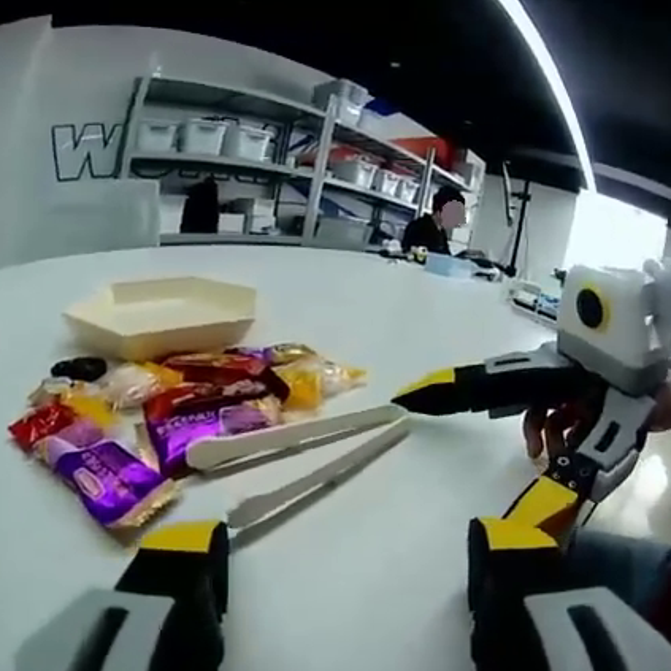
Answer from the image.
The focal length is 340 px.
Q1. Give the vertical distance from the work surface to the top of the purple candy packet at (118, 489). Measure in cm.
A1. 1.9

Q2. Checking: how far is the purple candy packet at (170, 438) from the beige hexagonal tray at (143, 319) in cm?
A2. 22.8

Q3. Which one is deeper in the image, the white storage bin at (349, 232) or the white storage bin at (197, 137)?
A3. white storage bin at (349, 232)

